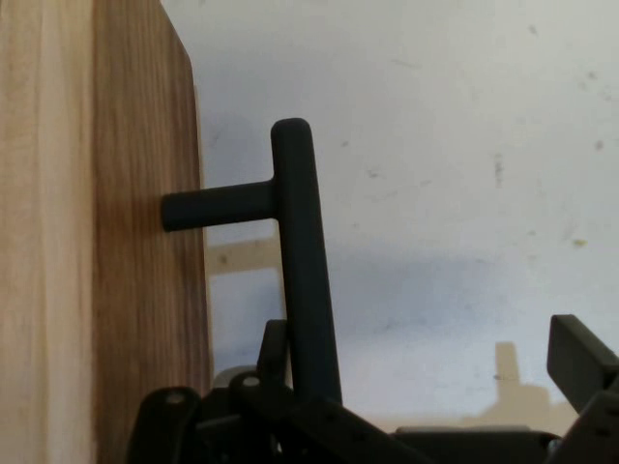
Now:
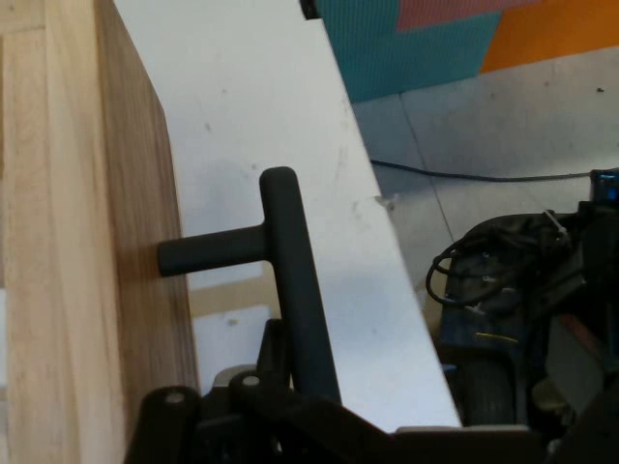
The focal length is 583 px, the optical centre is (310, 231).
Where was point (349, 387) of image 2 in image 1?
out of view
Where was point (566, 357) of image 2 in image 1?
out of view
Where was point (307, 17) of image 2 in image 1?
out of view
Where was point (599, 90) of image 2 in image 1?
out of view
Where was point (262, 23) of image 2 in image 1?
out of view
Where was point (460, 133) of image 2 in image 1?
out of view
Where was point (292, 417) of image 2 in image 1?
on the gripper
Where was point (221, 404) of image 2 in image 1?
on the gripper
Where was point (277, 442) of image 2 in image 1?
on the gripper
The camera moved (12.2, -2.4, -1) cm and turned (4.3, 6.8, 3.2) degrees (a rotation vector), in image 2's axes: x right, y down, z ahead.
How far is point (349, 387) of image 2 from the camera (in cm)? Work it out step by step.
Match in image 1: out of view, so can't triangulate
Depth ≈ 26.3 cm
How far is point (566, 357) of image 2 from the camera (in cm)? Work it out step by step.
Match in image 1: out of view, so can't triangulate
Depth ≈ 16.0 cm
